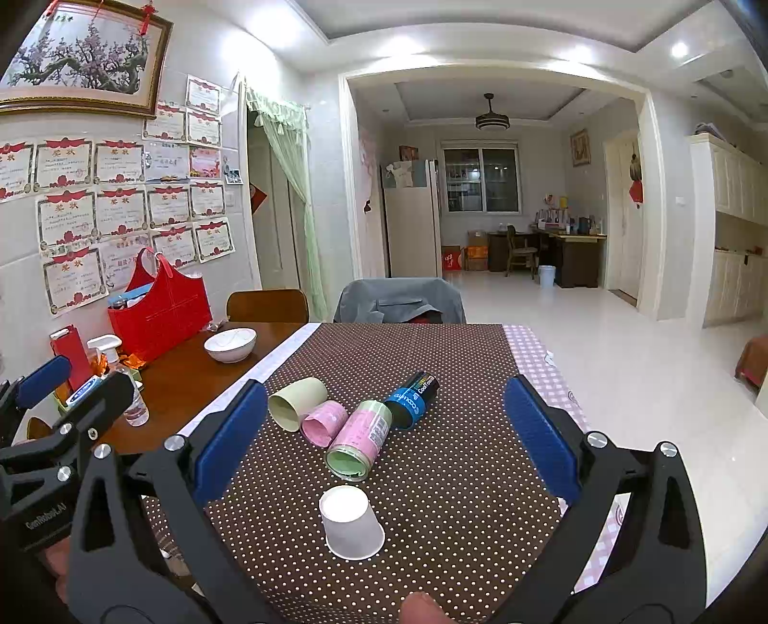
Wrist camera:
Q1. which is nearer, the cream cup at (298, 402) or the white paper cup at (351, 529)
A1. the white paper cup

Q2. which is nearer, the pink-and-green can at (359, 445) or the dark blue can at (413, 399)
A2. the pink-and-green can

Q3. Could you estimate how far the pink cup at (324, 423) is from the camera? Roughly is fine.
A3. 44 centimetres

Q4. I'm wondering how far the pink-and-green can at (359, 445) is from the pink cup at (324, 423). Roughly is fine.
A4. 9 centimetres

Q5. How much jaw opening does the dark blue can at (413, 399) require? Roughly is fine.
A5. 7 centimetres

